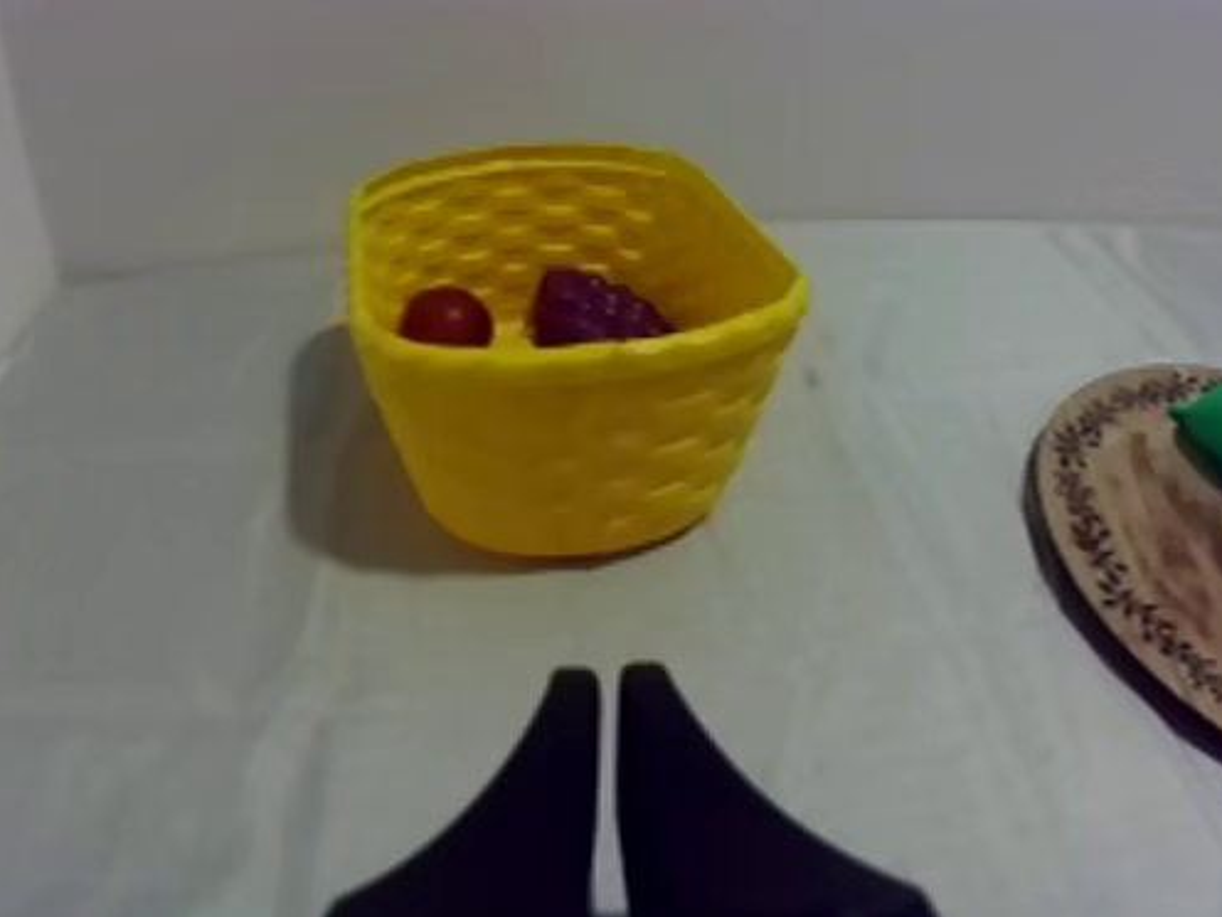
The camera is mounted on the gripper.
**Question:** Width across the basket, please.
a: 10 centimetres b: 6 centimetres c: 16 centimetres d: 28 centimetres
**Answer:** c

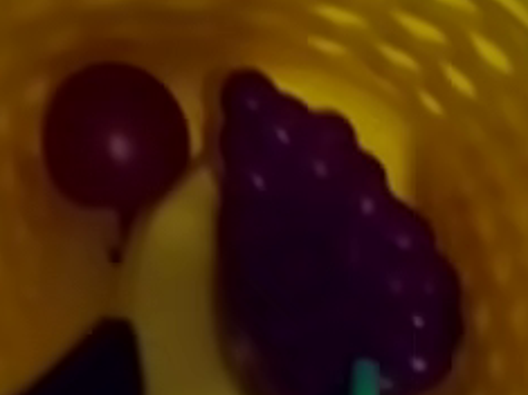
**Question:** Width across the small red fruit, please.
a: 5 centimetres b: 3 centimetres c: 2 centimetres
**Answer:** a

